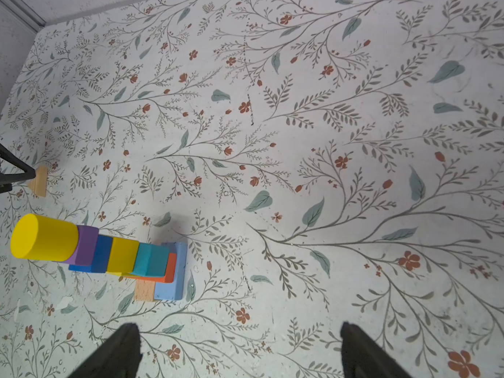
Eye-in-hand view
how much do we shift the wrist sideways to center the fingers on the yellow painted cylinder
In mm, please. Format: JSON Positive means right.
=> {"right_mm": -135}
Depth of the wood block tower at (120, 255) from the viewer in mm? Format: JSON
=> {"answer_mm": 226}
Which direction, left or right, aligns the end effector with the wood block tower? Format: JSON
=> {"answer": "left"}
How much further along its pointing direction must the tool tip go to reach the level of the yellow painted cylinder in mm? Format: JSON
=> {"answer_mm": 82}
